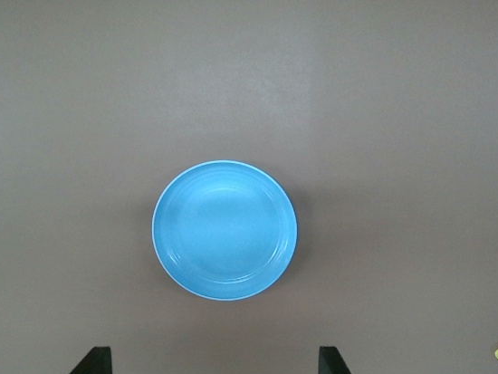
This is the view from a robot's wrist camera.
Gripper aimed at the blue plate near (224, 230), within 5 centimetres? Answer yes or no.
yes
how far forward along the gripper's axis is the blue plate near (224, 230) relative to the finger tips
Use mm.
340 millimetres
